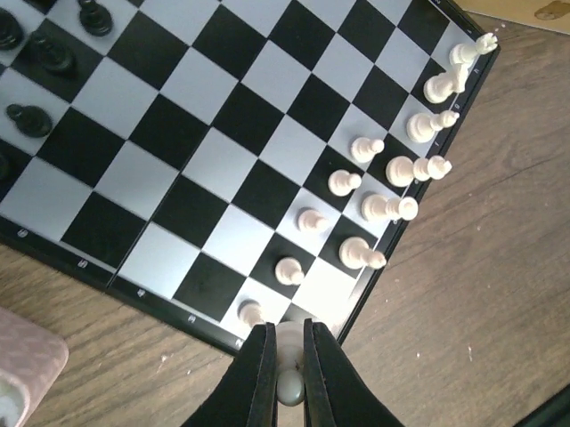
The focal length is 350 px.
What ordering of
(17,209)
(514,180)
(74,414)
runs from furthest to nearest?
(514,180) → (74,414) → (17,209)

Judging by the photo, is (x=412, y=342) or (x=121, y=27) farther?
(x=412, y=342)

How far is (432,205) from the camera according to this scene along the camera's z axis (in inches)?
10.30

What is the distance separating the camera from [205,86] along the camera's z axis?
7.73 inches

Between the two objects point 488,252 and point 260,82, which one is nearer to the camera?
point 260,82

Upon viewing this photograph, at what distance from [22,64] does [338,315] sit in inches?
8.75

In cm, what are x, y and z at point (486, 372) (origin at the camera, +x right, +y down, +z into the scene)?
(16.2, 12.7, 28.2)

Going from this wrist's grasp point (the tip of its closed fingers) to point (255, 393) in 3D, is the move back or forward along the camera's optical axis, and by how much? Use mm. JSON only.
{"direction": "back", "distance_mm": 34}

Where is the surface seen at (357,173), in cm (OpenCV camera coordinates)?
(4.4, -2.8, 22.4)

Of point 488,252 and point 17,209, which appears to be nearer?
point 17,209

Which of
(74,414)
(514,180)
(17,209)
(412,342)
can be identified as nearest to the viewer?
(17,209)

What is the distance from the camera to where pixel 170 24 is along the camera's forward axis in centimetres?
19.0

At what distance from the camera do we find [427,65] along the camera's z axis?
23.7 cm

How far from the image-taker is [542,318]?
0.974ft

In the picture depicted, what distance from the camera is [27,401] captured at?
0.485 ft

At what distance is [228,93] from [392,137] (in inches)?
4.30

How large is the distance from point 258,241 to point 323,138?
0.247 ft

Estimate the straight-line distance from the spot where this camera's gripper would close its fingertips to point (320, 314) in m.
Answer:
0.130

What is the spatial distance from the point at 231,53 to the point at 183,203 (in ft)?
0.296

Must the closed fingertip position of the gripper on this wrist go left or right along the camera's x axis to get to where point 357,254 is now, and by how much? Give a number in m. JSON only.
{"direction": "right", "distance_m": 0.041}

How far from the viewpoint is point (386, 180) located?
23.0 centimetres

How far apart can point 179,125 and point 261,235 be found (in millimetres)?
77

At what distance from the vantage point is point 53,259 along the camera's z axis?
17.9cm

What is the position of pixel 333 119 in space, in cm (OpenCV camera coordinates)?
(2.8, -6.1, 21.9)

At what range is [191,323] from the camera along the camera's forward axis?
0.199 m

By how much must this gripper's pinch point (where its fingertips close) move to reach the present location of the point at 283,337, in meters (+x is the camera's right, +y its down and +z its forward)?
(-0.002, -0.001, 0.003)

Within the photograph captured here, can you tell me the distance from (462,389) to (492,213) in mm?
143
